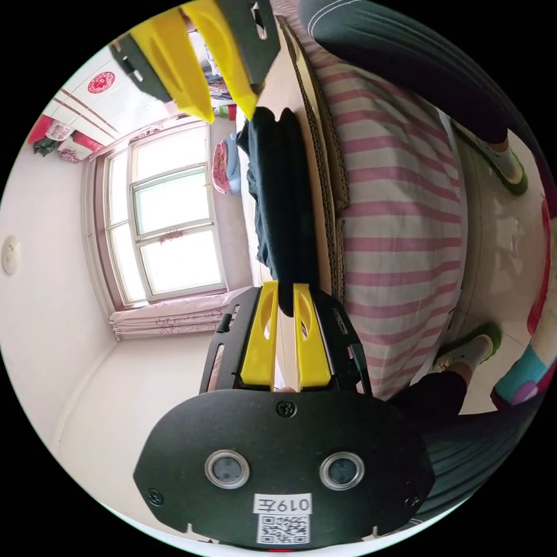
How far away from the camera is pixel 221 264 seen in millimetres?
4723

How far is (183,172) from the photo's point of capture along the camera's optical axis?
3958 mm

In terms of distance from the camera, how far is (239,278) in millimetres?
4894

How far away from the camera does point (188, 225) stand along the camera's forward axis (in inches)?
177.50

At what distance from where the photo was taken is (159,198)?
3.989 m

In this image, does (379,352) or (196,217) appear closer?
(379,352)

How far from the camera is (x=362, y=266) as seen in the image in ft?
1.441

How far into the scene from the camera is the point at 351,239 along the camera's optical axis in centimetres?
42.9

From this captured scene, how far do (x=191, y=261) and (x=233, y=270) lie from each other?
149.6cm

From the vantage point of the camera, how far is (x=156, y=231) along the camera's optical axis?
419.0cm

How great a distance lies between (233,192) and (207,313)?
133.43 inches

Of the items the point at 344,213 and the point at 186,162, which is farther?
the point at 186,162

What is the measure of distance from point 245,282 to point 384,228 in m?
4.797

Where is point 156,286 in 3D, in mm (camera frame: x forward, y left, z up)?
(4620, 4224, -61)

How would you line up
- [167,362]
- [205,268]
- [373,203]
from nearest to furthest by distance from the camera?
[373,203], [167,362], [205,268]

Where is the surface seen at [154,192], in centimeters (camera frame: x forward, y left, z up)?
(388.4, 414.8, 301.7)

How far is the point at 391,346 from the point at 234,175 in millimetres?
3977

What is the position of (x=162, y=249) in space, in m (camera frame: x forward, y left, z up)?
(4.407, 3.858, 1.164)

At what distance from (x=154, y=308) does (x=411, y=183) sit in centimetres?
548.8

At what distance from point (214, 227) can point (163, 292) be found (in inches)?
109.46

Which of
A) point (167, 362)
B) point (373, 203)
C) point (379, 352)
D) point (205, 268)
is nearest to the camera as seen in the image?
point (373, 203)

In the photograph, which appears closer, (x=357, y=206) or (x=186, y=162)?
(x=357, y=206)

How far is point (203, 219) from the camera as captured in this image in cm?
458.2
